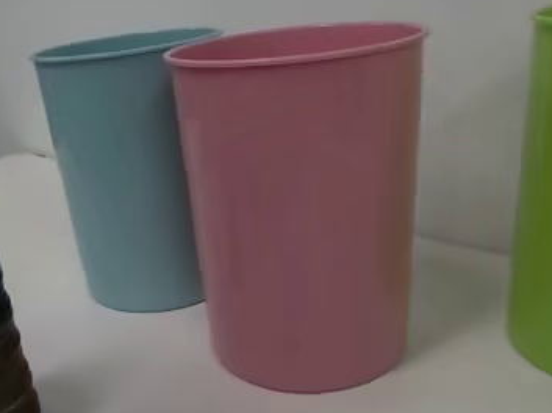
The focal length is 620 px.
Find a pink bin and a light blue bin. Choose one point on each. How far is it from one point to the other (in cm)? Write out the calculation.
Pink bin: at (304, 179), depth ≈ 34.7 cm
Light blue bin: at (113, 122), depth ≈ 46.5 cm
Offset across the image ≈ 13.6 cm
Depth offset = 46.5 − 34.7 = 11.8 cm
Distance = √(offset across the image² + depth offset²) = √(13.6² + 11.8²) = 18.0 cm
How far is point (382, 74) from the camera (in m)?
0.324
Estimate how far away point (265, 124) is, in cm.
33.6
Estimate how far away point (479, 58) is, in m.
0.514
